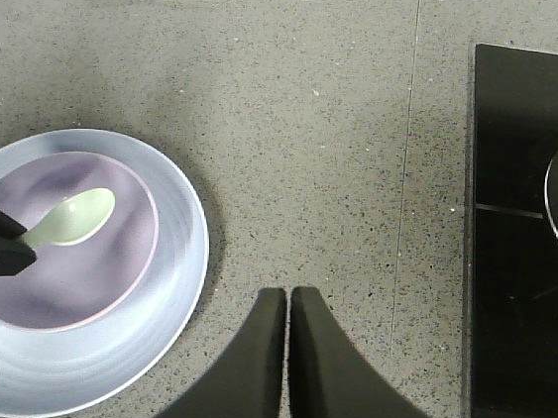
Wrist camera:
measured depth of the spot at (209, 241) (centimetres) ... 40.8
distance from camera to the spot at (194, 169) (centimetres) ... 43.8
distance camera to the spot at (488, 7) (centimetres) ... 53.1
shallower of the spot at (402, 267) and the spot at (400, 48) ... spot at (402, 267)
camera-to-spot at (244, 360) distance (centimetres) ... 8.4
estimated depth of the spot at (131, 64) (centimetres) ... 48.9
dist the spot at (131, 64) to the spot at (244, 360) (centimetres) ... 46.0
